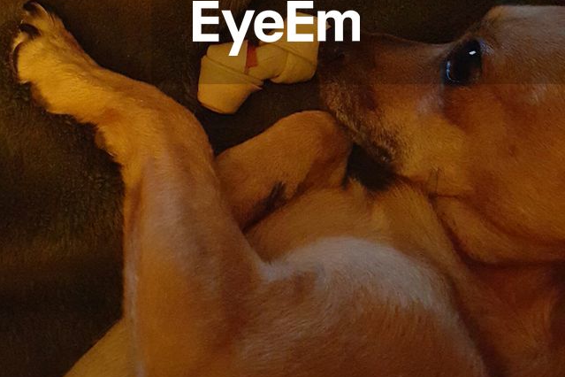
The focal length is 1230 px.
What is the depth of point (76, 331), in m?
0.77
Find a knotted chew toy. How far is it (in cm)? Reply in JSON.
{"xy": [255, 66], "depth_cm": 80.0}
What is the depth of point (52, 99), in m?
0.77
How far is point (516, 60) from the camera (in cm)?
81.4
